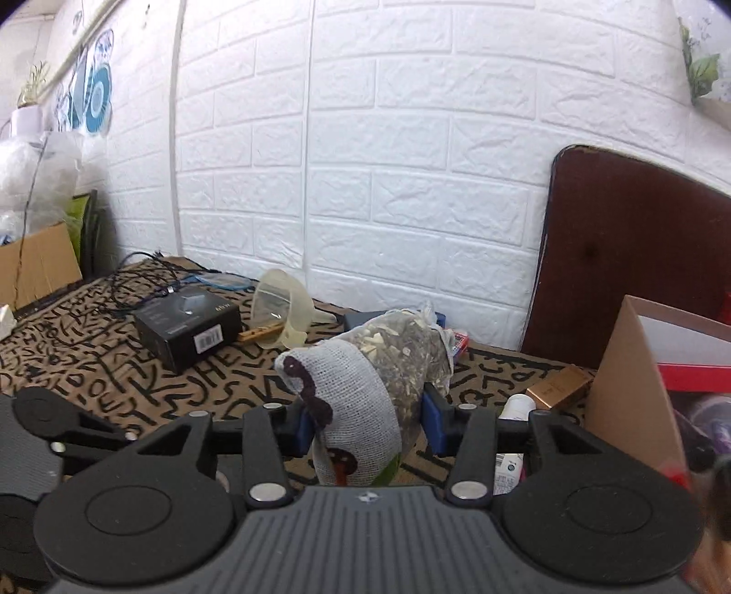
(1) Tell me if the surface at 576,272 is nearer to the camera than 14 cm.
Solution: no
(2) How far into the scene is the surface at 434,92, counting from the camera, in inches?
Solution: 11.8 in
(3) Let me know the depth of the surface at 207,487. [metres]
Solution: 0.054 m
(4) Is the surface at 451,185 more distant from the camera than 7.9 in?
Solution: yes
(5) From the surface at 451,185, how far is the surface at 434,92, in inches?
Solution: 4.1 in
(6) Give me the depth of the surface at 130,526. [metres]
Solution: 0.039 m
